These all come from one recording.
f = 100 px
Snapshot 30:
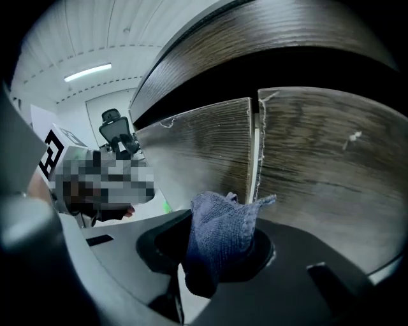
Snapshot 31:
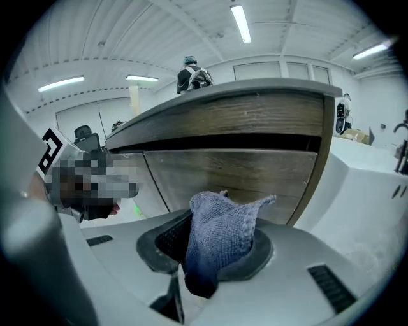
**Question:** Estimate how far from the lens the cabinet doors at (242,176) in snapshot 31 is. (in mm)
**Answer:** About 153 mm

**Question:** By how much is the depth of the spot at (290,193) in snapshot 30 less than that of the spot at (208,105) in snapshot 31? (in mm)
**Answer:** 54 mm

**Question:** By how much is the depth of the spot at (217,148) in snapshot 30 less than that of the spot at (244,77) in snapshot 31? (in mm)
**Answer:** 2439 mm

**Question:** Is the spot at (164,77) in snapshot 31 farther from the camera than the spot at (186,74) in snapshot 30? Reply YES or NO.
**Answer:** YES

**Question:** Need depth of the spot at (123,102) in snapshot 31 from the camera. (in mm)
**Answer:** About 3076 mm

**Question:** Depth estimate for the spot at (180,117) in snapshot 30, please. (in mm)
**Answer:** About 115 mm

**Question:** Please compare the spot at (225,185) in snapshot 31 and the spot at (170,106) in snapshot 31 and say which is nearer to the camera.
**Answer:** The spot at (170,106) in snapshot 31

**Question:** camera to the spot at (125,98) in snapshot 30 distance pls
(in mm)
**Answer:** About 2807 mm

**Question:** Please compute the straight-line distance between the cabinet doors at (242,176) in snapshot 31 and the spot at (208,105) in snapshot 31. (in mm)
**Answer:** About 121 mm

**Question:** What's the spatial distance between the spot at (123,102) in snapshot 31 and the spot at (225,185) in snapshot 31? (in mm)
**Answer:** About 5372 mm

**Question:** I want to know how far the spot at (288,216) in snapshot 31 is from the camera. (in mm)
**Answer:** About 144 mm

